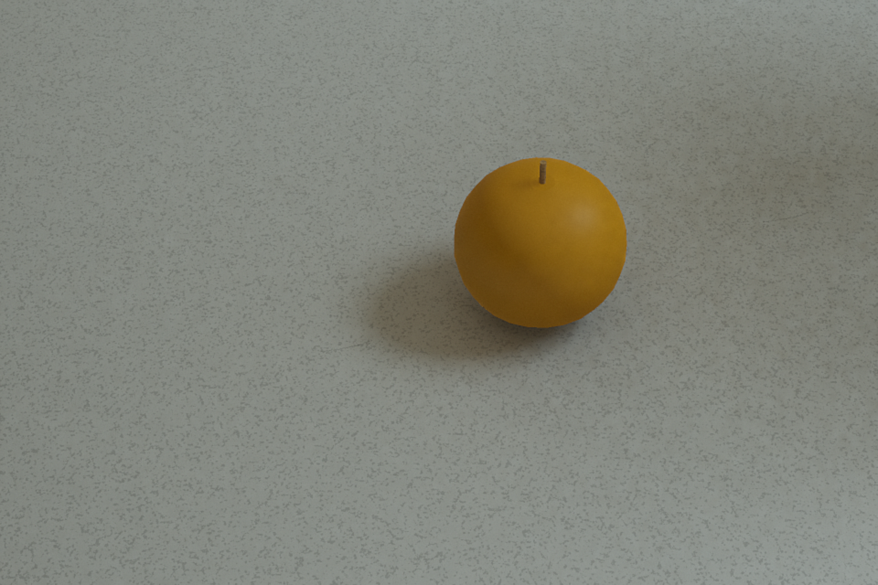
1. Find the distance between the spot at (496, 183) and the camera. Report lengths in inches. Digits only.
24.9
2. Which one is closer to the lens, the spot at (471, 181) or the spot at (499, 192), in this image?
spot at (499, 192)
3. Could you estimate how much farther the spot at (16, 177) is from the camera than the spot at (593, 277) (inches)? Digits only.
4.3
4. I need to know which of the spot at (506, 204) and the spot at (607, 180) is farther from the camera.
spot at (607, 180)
